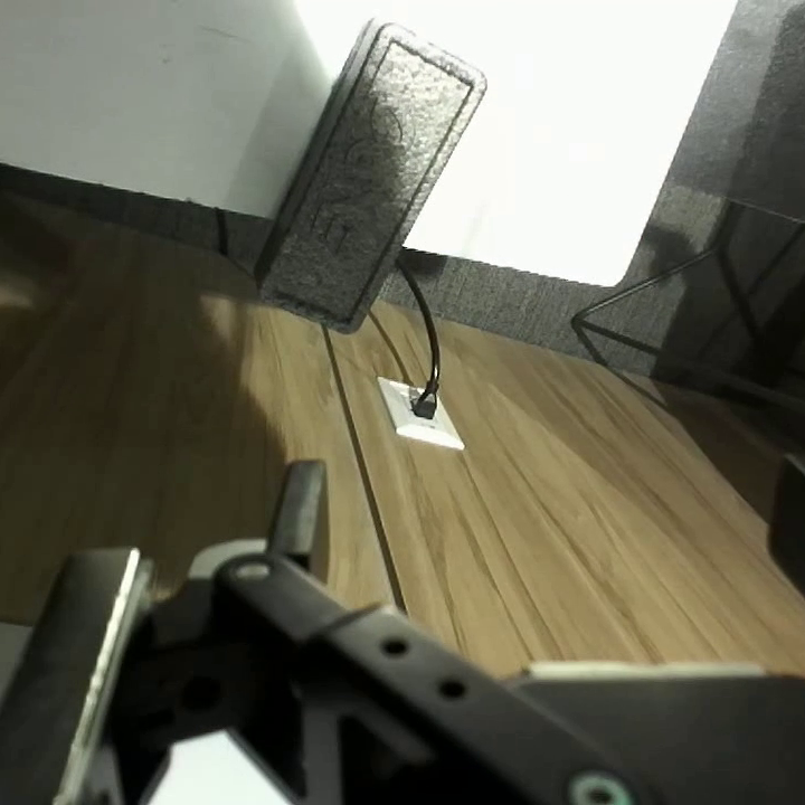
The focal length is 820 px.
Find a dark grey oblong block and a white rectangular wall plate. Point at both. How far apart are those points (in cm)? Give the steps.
Dark grey oblong block: at (405, 98), depth ≈ 34.8 cm
White rectangular wall plate: at (435, 432), depth ≈ 92.9 cm
Gap across the image ≈ 16.6 cm
Depth gap = 92.9 - 34.8 = 58.1 cm
Distance = sqrt(gap across the image^2 + depth gap^2) = sqrt(16.6^2 + 58.1^2) = 60.4 cm
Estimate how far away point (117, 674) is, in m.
0.10
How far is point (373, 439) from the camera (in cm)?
86.0
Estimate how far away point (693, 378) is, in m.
1.50
